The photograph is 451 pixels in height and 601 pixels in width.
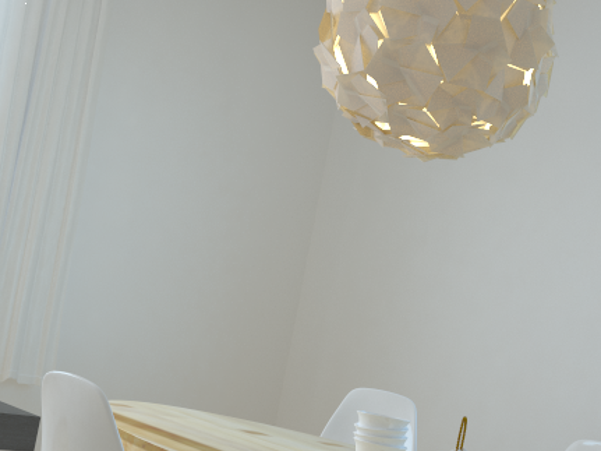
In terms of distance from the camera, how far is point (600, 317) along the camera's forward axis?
4.86 meters

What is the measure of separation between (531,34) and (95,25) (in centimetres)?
256

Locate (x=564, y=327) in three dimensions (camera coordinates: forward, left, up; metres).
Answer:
(4.97, -1.05, -0.41)

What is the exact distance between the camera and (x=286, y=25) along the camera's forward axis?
598 centimetres

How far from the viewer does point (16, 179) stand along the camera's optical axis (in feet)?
16.4

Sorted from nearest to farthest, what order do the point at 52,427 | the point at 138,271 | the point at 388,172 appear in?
the point at 52,427, the point at 138,271, the point at 388,172

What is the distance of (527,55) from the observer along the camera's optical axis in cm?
313

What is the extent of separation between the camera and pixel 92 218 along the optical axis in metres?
5.34

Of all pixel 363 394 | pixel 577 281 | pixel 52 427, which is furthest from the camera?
pixel 577 281

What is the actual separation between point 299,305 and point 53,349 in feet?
4.71

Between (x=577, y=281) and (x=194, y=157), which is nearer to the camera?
(x=577, y=281)

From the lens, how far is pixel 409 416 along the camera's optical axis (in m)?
4.45

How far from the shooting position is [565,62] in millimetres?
5225

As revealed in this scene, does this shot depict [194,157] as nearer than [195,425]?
No

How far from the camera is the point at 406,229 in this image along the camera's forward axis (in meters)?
5.71

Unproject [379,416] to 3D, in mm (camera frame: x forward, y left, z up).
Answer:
(3375, -216, -522)

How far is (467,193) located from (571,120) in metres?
0.58

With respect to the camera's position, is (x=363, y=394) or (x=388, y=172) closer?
(x=363, y=394)

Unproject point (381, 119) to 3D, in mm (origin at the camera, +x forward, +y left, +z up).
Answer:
(3205, -207, 273)

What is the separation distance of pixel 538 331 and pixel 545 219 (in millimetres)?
462

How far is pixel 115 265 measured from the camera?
5435 mm

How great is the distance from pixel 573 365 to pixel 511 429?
1.28 ft

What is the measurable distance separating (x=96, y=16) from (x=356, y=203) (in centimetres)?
158
